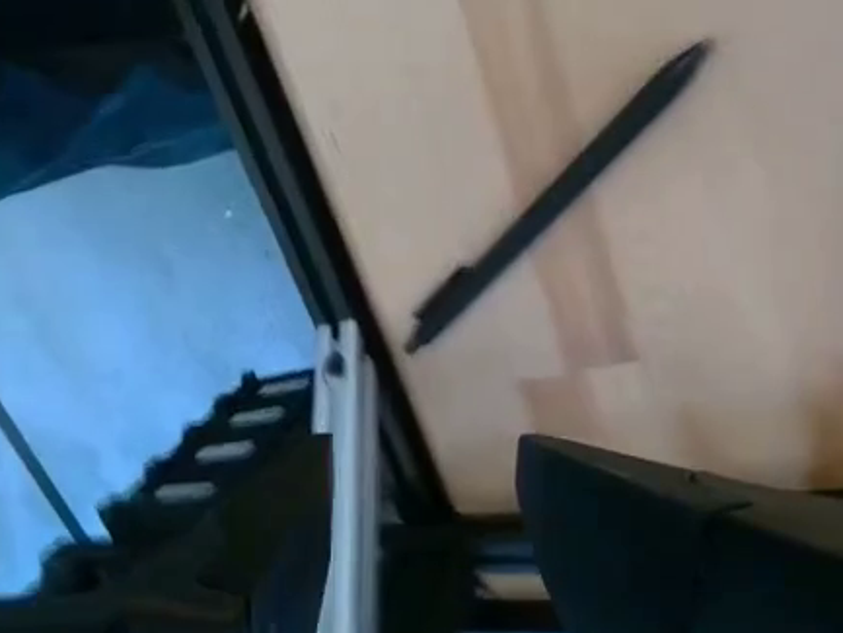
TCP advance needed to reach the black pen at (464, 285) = 15 centimeters
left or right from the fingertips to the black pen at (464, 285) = right
